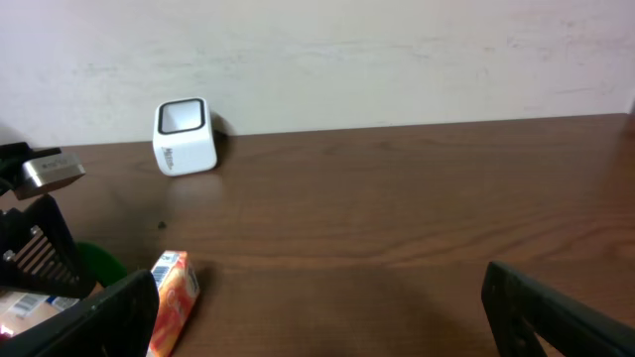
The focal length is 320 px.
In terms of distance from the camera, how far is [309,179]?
1.486 feet

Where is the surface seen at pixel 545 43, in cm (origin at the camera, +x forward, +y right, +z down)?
(50.4, 36.5, -21.2)

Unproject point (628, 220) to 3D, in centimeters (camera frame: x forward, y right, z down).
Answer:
(33.4, 32.8, 4.5)

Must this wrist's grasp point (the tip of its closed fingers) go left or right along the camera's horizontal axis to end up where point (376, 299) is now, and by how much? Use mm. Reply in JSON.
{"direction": "right", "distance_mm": 53}

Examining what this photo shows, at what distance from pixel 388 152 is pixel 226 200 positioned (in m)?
0.254

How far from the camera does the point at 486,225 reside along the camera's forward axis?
1.129 feet

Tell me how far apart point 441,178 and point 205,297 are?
12.65 inches

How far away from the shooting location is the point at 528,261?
0.980 ft

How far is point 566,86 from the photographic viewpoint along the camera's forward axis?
1.770ft

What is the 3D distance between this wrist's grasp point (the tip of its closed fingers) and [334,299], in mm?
200

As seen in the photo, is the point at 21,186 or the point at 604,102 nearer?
the point at 21,186

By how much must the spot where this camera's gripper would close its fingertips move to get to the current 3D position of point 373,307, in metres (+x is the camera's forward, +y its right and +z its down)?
(0.175, 0.050, 0.075)

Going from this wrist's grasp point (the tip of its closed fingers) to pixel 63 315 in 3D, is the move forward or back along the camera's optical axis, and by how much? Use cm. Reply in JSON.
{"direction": "back", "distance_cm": 3.1}

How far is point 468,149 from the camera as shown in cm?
49.3

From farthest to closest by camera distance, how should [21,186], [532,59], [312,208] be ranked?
[532,59], [312,208], [21,186]

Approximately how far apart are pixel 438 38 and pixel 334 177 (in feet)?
0.919

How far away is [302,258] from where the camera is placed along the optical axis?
1.067 ft

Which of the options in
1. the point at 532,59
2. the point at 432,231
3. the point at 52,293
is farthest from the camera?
the point at 532,59

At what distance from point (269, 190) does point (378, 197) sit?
0.146m

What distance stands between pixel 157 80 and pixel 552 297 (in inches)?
24.28

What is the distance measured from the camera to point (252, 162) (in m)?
0.514

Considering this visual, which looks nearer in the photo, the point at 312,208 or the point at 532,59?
the point at 312,208

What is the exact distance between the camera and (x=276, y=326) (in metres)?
0.262

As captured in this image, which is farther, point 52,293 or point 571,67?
point 571,67

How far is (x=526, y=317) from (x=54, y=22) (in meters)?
0.702

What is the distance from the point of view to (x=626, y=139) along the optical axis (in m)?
0.484

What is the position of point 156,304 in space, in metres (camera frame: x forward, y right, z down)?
(0.092, -0.046, 0.037)
